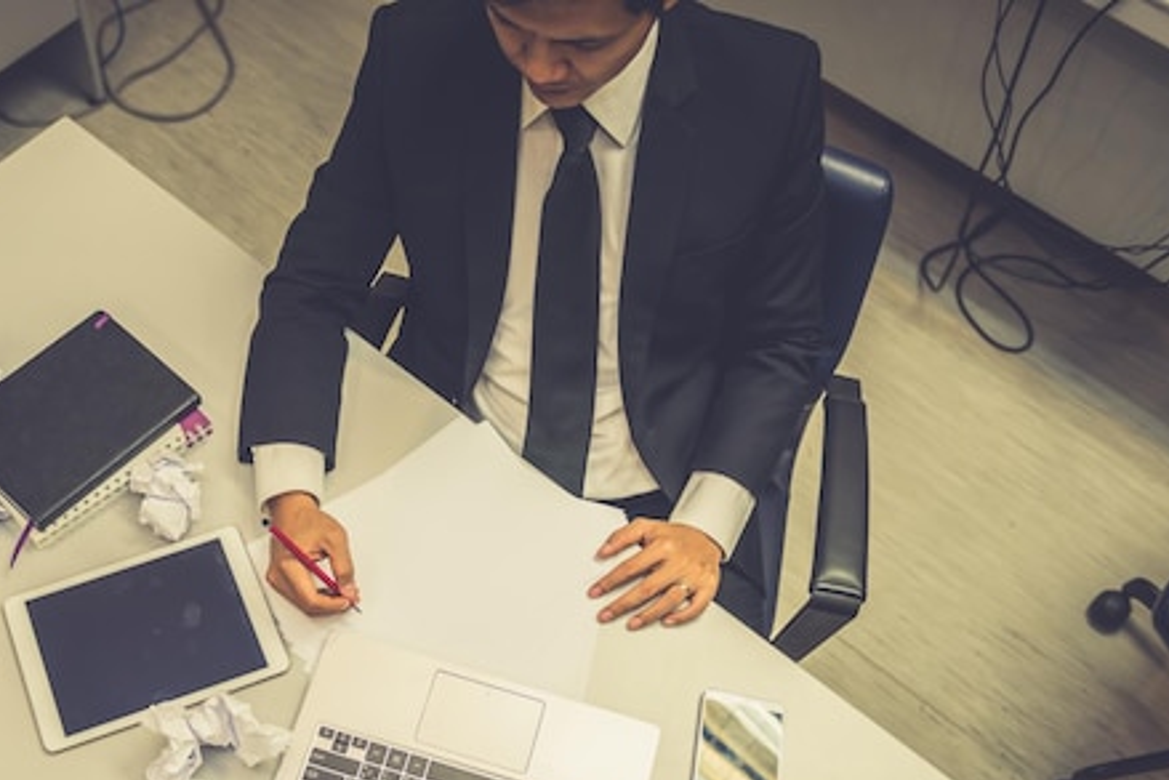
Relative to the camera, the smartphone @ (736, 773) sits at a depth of 144 cm.
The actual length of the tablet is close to 23 cm.
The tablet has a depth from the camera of 149 cm.
